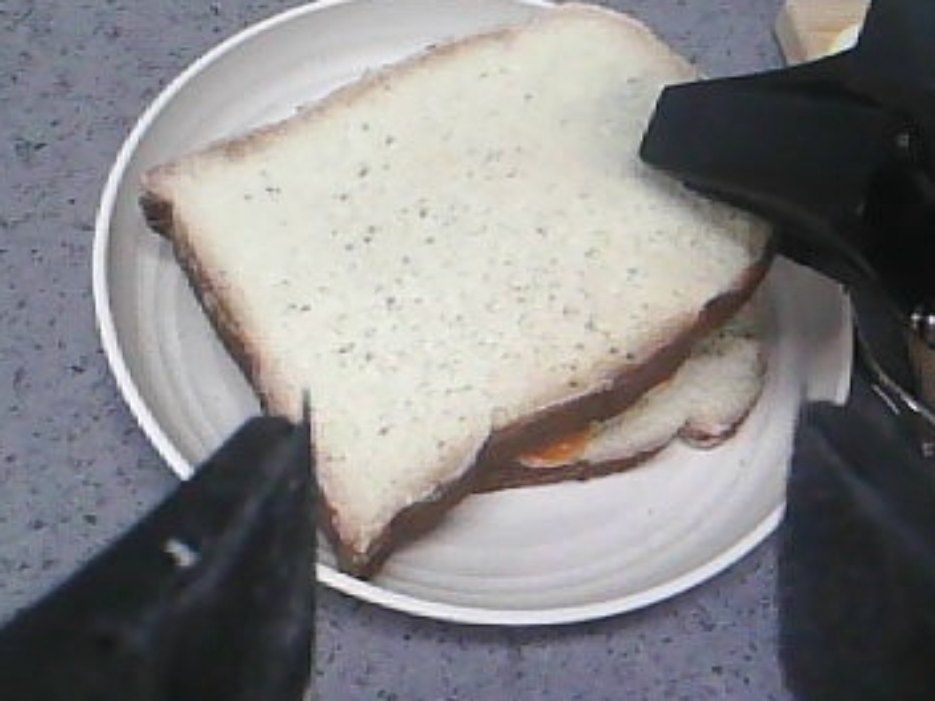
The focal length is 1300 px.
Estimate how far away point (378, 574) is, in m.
0.294
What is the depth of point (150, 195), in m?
0.312
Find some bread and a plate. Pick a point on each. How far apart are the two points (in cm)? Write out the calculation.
Bread: pixel (444, 253), depth ≈ 30.7 cm
Plate: pixel (609, 545), depth ≈ 31.9 cm
Difference across the image ≈ 8.2 cm
Depth difference = 31.9 - 30.7 = 1.2 cm
Distance = sqrt(difference across the image^2 + depth difference^2) = sqrt(8.2^2 + 1.2^2) = 8.3 cm
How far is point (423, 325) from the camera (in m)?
0.294
